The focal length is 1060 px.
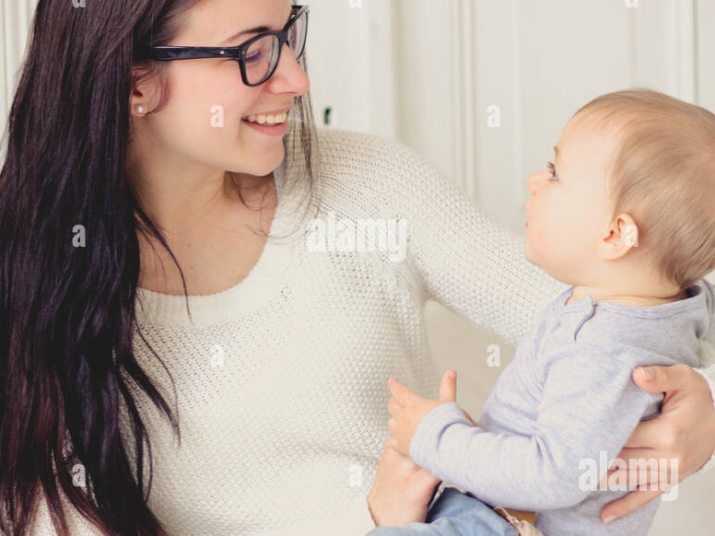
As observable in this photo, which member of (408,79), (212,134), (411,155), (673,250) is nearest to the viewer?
(673,250)

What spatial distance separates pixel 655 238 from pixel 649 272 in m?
0.04

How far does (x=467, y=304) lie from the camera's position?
4.54 ft

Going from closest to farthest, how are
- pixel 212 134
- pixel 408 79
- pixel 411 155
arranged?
pixel 212 134 → pixel 411 155 → pixel 408 79

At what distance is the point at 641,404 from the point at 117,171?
2.16ft

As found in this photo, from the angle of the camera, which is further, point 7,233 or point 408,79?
point 408,79

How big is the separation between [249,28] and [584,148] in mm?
431

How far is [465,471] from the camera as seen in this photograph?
97 cm

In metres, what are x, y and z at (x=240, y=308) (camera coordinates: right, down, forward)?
(-0.15, 0.05, 1.34)

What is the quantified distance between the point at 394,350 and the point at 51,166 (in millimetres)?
484

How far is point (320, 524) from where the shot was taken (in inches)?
48.0

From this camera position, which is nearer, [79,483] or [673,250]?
[673,250]

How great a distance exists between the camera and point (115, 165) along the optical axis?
1.25 m

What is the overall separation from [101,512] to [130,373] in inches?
6.5

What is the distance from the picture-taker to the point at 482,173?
2.03 meters

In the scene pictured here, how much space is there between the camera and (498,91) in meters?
2.04

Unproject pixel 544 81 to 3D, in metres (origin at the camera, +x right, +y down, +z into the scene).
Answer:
(0.36, -0.36, 2.06)

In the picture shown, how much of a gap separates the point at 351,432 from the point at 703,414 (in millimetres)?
447

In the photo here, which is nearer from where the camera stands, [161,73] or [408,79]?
[161,73]

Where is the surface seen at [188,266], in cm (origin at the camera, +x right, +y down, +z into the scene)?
(-22, 0, 136)

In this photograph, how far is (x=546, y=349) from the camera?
1015mm

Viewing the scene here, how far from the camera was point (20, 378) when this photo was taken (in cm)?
126

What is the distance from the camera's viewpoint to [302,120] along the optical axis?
1423 mm
